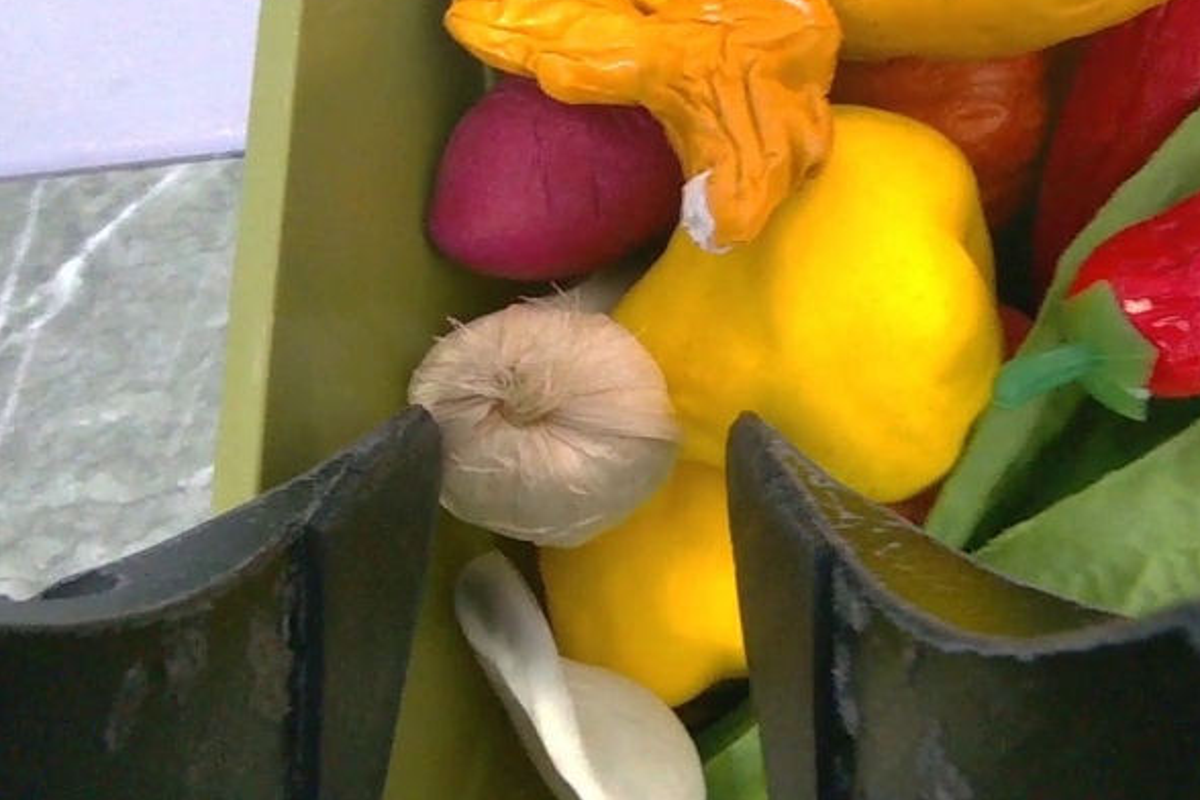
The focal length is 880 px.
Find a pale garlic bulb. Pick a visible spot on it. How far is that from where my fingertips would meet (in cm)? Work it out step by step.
Where the fingertips would meet: pixel (579, 421), depth ≈ 14.9 cm
Pale garlic bulb: pixel (545, 419), depth ≈ 15.0 cm
Forward = object depth − fingertip depth = 15.0 − 14.9 = 0.1 cm
Right of the fingertips ≈ -0.6 cm
Down from the fingertips ≈ 0.0 cm
Straight-line distance = √(forward² + right² + down²) = √(0.1² + (-0.6)² + 0.0²) = 0.6 cm
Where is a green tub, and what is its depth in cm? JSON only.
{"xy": [335, 231], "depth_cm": 13.9}
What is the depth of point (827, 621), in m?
0.08
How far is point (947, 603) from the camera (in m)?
0.07
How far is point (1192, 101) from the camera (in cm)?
16.1
